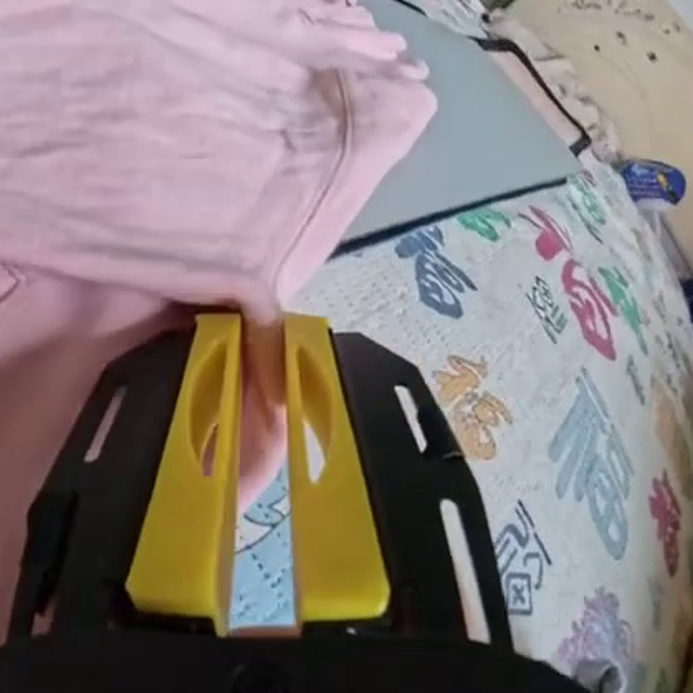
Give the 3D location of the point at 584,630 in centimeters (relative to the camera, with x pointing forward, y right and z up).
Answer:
(46.2, 29.1, -32.6)

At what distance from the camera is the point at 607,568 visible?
1.780ft

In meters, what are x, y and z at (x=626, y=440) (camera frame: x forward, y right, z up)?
(0.732, 0.483, -0.159)

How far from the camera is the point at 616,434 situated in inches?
27.83

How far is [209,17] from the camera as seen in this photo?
431 millimetres

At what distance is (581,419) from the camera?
2.062 feet

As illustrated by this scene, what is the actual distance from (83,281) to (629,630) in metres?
0.765

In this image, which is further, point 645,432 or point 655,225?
point 655,225

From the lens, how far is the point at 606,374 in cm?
77.4

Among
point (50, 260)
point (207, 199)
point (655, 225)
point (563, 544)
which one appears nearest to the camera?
point (50, 260)

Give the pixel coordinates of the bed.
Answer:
[531, 384]

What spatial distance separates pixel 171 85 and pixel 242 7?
0.259 meters

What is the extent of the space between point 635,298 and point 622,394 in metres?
0.574

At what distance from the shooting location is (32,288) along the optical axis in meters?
0.216

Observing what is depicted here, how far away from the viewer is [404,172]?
550 millimetres

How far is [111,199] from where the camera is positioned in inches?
10.19

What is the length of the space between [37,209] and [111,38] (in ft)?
0.682

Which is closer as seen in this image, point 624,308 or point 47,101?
point 47,101
